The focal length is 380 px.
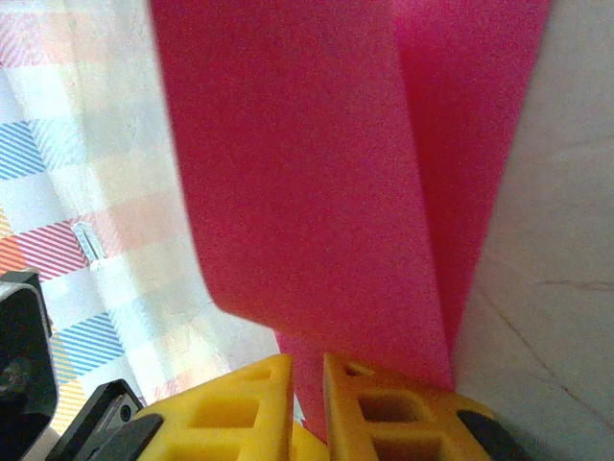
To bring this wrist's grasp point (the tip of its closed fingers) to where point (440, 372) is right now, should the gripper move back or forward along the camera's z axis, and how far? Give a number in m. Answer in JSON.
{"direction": "back", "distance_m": 0.025}

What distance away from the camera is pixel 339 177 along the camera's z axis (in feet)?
0.228

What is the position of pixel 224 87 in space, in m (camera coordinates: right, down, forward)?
(-0.018, -0.034, 0.088)

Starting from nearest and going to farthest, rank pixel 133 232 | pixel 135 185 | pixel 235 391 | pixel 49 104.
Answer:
1. pixel 235 391
2. pixel 135 185
3. pixel 133 232
4. pixel 49 104

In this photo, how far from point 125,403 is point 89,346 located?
60.4cm

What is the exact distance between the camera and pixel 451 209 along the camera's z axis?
0.055 metres

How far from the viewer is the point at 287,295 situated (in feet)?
0.313

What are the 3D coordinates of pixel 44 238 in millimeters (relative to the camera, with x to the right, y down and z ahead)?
(-431, 11, 623)

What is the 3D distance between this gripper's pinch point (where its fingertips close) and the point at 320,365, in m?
0.004

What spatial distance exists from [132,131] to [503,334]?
0.162 metres

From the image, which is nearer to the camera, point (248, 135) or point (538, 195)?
point (538, 195)

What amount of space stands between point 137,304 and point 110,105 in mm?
195

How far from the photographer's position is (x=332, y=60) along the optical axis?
2.45 inches

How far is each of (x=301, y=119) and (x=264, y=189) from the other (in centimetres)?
2.2

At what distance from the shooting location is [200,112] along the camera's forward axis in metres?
0.100

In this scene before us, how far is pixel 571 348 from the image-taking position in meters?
0.049

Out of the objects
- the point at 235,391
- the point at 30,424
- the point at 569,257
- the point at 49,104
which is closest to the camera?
the point at 569,257

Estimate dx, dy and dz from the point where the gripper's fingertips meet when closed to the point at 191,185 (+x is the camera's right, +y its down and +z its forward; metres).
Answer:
(-0.036, -0.049, 0.024)

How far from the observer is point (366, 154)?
6.3 centimetres

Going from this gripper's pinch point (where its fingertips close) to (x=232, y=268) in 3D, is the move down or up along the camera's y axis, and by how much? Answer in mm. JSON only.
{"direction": "up", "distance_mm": 24}

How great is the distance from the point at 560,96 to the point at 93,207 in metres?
0.357

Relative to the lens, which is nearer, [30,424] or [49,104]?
[30,424]

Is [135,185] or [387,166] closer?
[387,166]

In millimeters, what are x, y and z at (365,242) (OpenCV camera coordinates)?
(12, 2, 70)

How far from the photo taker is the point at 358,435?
57 millimetres

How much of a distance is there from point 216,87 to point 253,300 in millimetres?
59

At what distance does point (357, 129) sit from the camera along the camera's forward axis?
0.207ft
